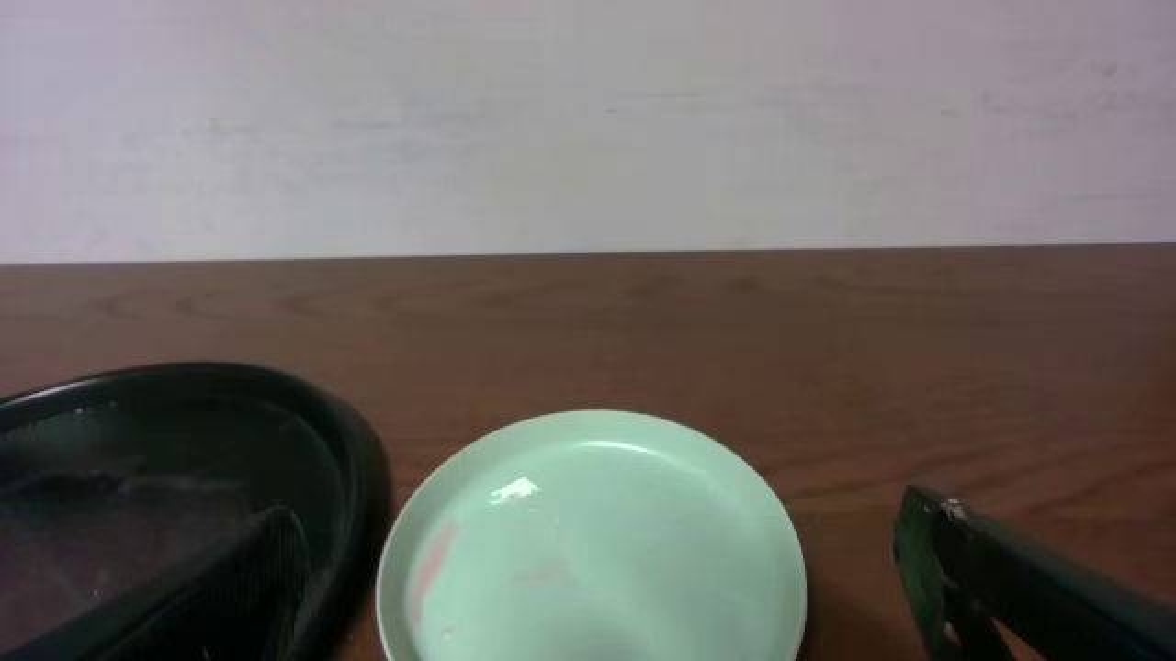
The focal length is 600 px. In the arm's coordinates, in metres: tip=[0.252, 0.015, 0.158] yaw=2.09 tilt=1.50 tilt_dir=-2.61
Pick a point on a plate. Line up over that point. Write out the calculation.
Plate: pixel (592, 540)
Where the gripper would land: below the picture
Offset right in the picture ≈ -0.006 m
Offset up in the picture ≈ 0.141 m
Picture right, in the arm's axes = (cos(yaw), sin(yaw)) = (cos(2.09), sin(2.09)) = (-0.496, 0.868)
Picture up, in the arm's axes = (-sin(yaw), cos(yaw)) = (-0.868, -0.496)
Move = offset right × picture right + offset up × picture up = -0.006 × (-0.496, 0.868) + 0.141 × (-0.868, -0.496) = (-0.119, -0.075) m
New position = tip + move = (0.252, 0.015) + (-0.119, -0.075) = (0.133, -0.060) m
Length of the move = √((-0.119)² + (-0.075)²) = 0.141 m
Lined up already (within 0.02 m)? 0.141 ≥ 0.02, so no
